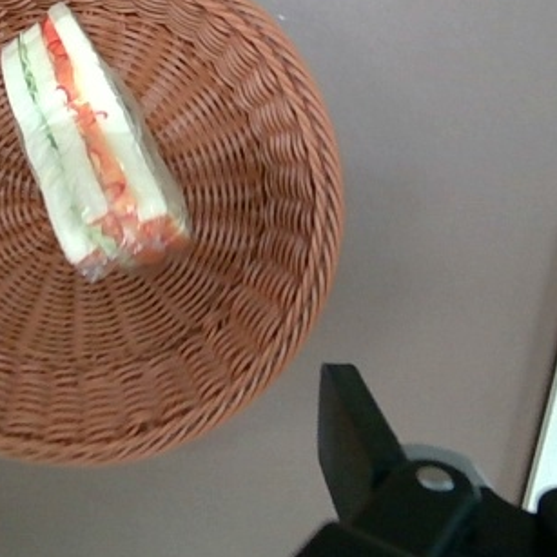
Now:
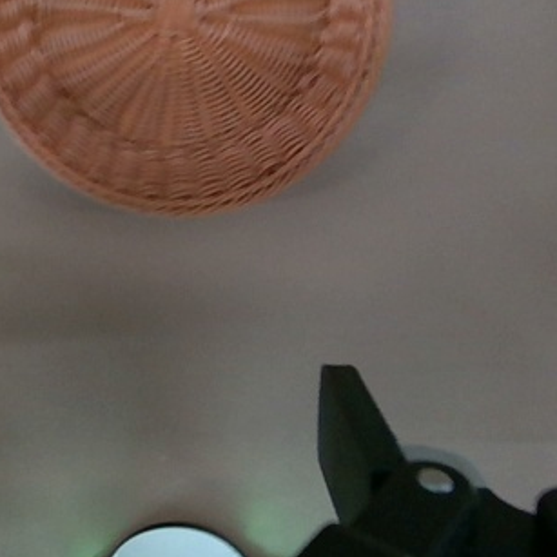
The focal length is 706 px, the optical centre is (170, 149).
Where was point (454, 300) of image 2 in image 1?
out of view
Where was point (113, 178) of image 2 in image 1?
out of view
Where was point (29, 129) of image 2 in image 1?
out of view
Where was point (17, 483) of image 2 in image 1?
out of view
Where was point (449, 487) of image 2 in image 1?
on the gripper
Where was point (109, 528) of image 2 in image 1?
out of view
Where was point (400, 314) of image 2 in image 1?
out of view
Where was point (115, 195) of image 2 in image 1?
out of view
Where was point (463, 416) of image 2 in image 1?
out of view
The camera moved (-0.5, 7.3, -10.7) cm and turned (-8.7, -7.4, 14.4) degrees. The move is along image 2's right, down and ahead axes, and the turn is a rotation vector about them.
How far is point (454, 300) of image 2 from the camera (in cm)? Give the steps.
Match in image 1: out of view, so can't triangulate
Depth ≈ 59.6 cm
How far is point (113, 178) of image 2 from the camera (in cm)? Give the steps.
Match in image 1: out of view, so can't triangulate
Depth ≈ 54.0 cm
